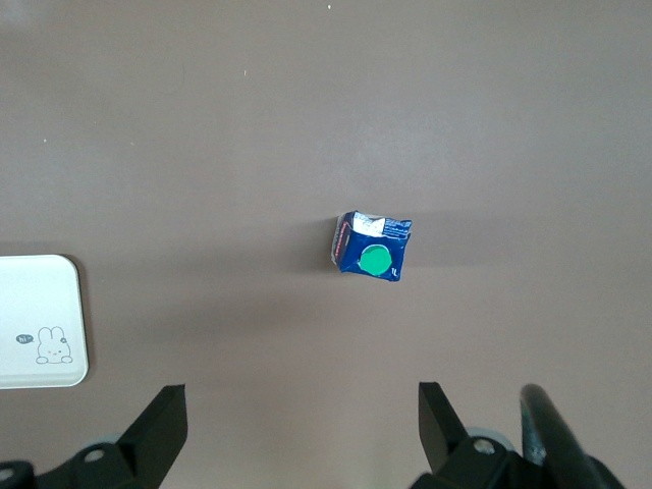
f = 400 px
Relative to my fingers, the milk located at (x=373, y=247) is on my right.
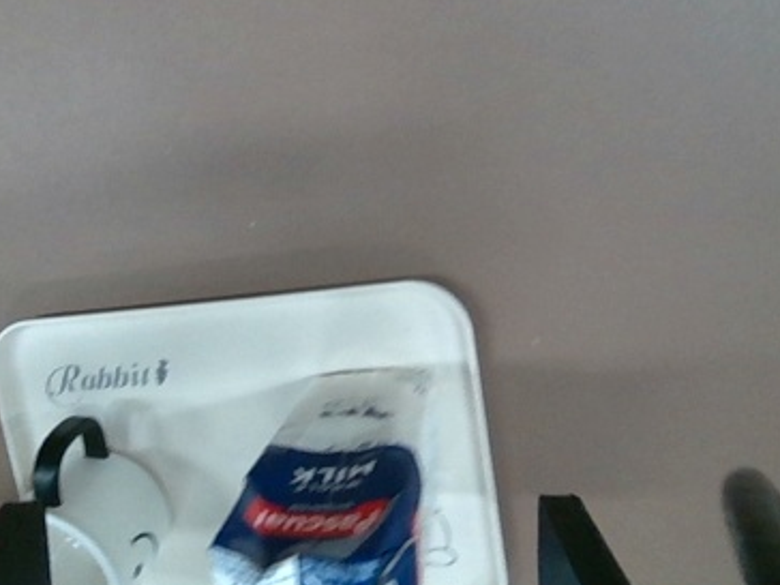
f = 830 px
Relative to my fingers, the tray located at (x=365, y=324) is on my right.
